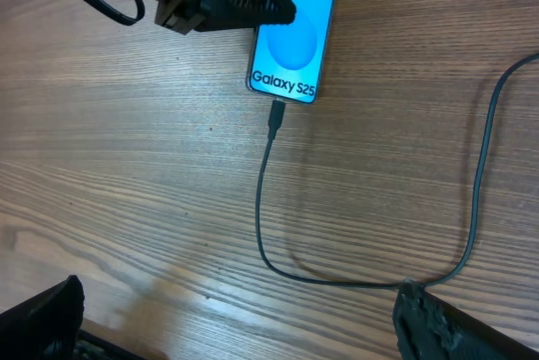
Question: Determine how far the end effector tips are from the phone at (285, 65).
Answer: 234mm

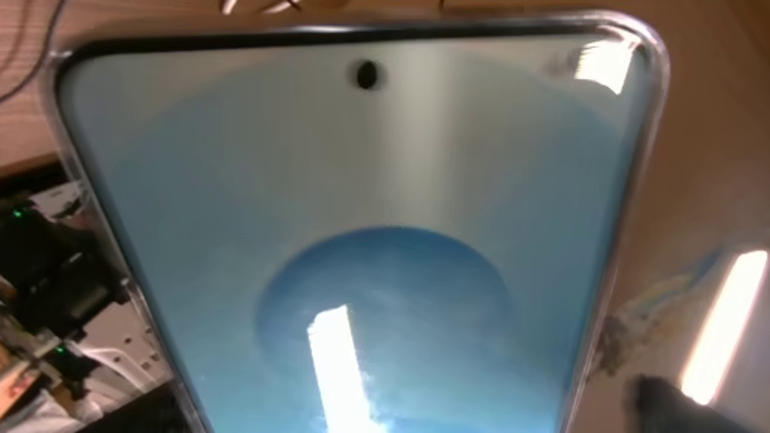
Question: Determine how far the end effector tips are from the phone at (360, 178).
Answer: 49mm

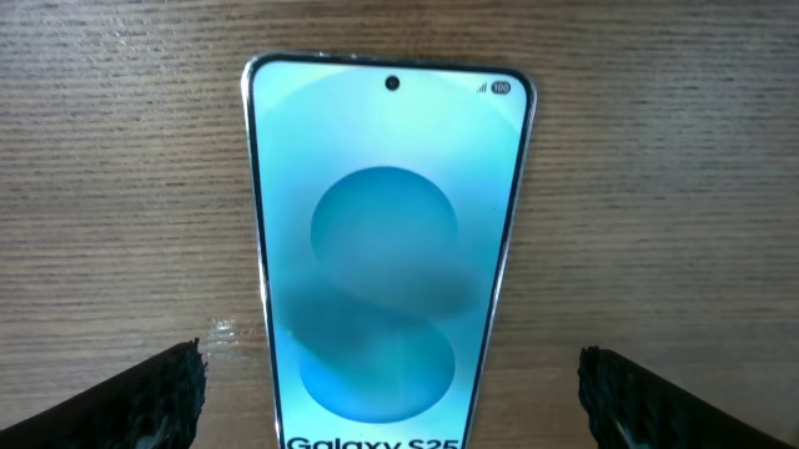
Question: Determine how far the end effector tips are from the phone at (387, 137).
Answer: 57mm

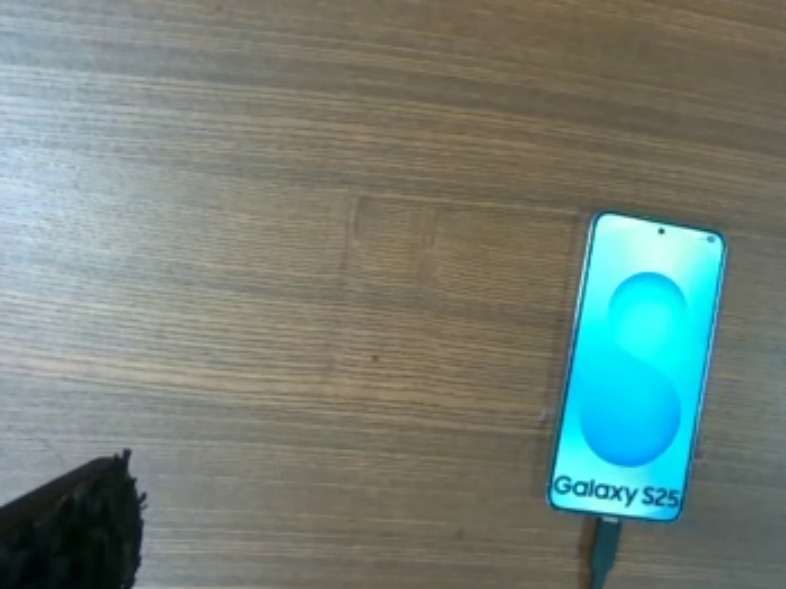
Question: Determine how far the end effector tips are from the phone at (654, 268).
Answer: 274mm

